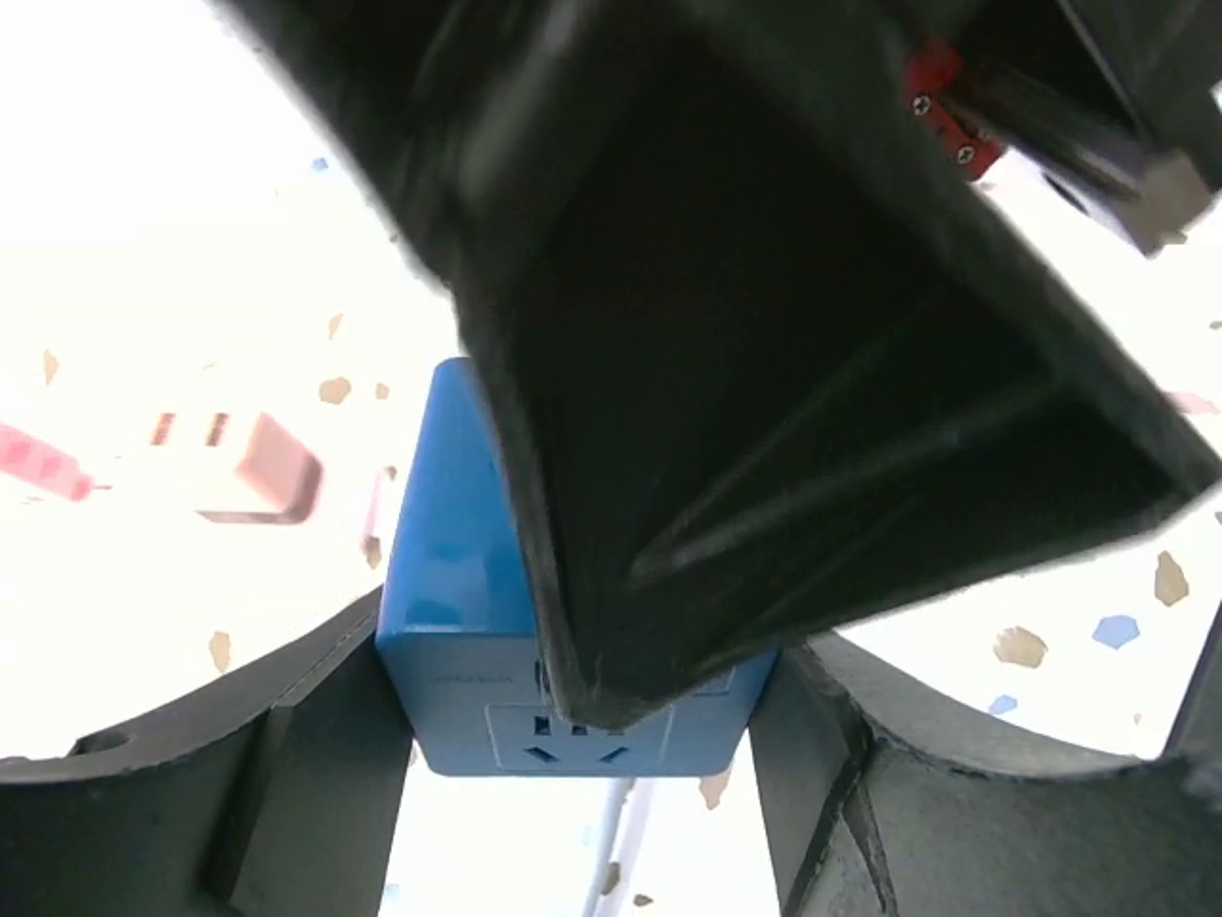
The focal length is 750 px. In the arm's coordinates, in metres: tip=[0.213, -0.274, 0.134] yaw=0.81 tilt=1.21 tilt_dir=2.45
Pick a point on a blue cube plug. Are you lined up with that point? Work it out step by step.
Blue cube plug: pixel (455, 625)
Spot straight below the gripper: (649, 655)
Gap right in the picture ≈ -0.007 m
Gap up in the picture ≈ -0.014 m (measured in the arm's xy plane; from this camera angle, the point appears above the landing spot)
Picture right, in the arm's axes = (cos(yaw), sin(yaw)) = (cos(0.81), sin(0.81)) = (0.689, 0.724)
Picture up, in the arm's axes = (-sin(yaw), cos(yaw)) = (-0.724, 0.689)
Move = gap right · picture right + gap up · picture up = -0.007 · (0.689, 0.724) + (-0.014) · (-0.724, 0.689) = (0.005, -0.015) m
New position = tip + move = (0.213, -0.274) + (0.005, -0.015) = (0.218, -0.289) m
Length of the move = √(0.005² + (-0.015)²) = 0.016 m
Lined up (within 0.02 m)? 0.016 < 0.02, so yes
